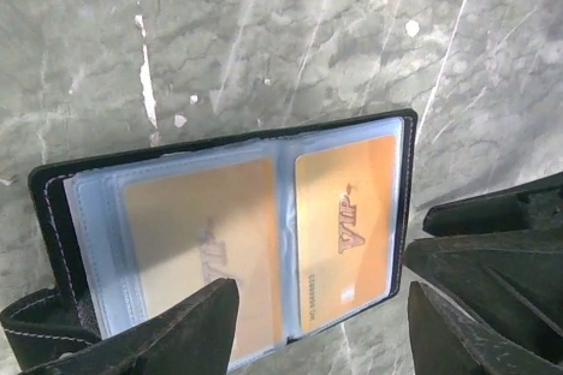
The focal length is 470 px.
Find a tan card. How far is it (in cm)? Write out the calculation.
Location: (203, 225)
Edge pixels: (141, 279), (277, 254)
Span in pixels = sqrt((277 - 141)^2 + (279 - 254)^2) = 138 px
Actual span: about 5.3 cm
Depth = focal length * actual span / span in pixels = 470 * 5.3 / 138 = 18.1 cm
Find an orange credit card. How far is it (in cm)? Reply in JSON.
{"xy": [345, 191], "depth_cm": 20.3}
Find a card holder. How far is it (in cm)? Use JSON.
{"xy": [96, 203], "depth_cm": 14.4}
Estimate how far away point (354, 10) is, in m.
0.185
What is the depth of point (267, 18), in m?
0.165
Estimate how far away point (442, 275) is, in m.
0.206
